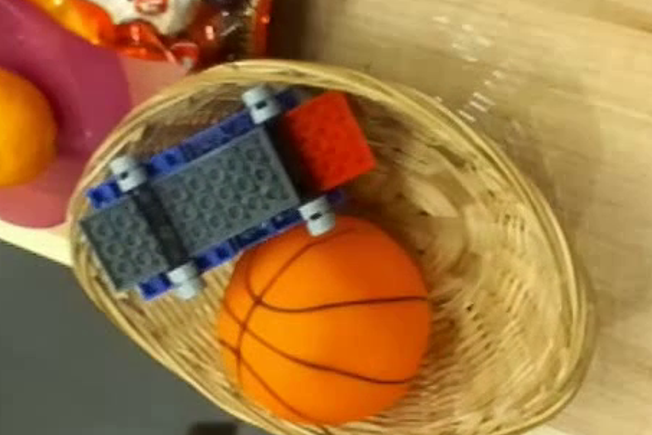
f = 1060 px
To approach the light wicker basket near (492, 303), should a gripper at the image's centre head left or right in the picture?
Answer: right
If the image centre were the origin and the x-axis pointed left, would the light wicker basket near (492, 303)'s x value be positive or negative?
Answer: negative
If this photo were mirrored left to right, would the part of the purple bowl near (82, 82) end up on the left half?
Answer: no
